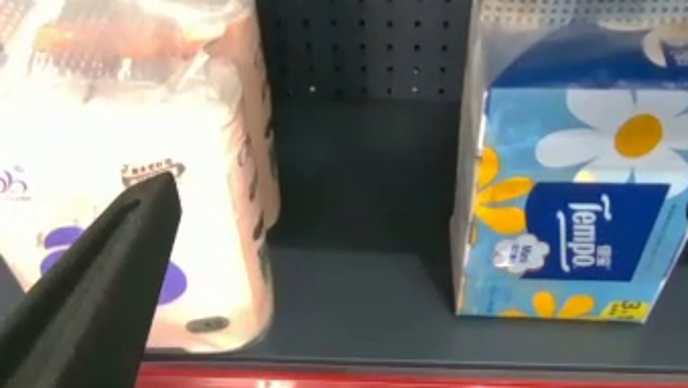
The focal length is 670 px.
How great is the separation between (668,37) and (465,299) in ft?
0.668

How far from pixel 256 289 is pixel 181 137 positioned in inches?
5.16

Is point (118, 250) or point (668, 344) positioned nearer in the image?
point (118, 250)

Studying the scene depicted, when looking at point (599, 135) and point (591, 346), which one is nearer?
point (599, 135)

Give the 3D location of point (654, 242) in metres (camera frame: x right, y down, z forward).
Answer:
(0.188, 0.030, 0.392)

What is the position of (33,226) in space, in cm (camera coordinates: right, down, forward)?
(-16.3, 1.8, 36.0)

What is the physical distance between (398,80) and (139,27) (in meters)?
0.284

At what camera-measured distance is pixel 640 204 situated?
1.216 ft

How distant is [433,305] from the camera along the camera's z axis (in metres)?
0.471

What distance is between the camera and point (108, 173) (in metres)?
0.340

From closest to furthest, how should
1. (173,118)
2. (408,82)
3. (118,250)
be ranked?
(118,250)
(173,118)
(408,82)

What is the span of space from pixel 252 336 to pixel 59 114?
196 millimetres

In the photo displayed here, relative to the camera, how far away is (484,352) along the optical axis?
17.53 inches

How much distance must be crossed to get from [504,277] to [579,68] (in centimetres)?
14.9

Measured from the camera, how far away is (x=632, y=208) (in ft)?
1.225

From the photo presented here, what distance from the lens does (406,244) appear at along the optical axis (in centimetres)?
51.0

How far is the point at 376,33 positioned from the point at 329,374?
303 millimetres

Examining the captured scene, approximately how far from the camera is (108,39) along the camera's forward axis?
15.16 inches

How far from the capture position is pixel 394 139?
58.7 centimetres

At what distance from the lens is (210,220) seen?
0.373 meters

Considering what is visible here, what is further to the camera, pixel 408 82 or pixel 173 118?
pixel 408 82

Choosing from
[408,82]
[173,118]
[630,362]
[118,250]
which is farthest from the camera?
[408,82]

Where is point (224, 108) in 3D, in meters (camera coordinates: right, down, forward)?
(-0.060, -0.043, 0.345)
